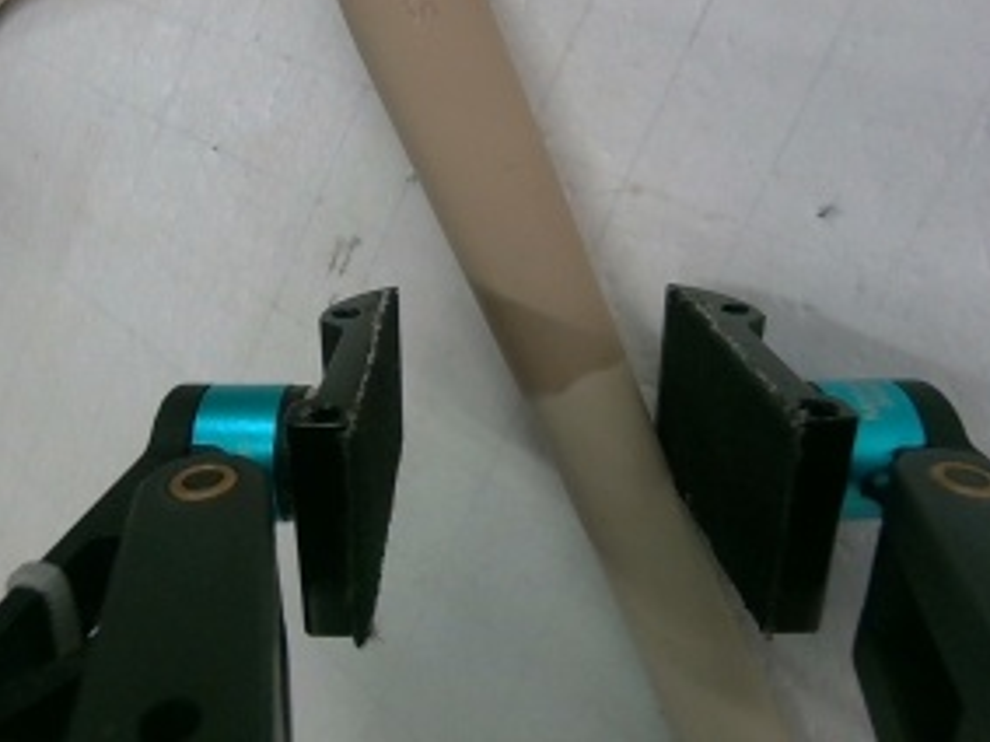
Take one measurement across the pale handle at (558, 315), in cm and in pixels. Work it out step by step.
Actual size ~ 1.3 cm
Edge pixels: (499, 341), (599, 298)
Apparent size = sqrt((599 - 499)**2 + (341 - 298)**2) = 109 px
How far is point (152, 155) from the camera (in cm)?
18.3
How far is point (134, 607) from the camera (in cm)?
5.5
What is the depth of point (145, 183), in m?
0.18
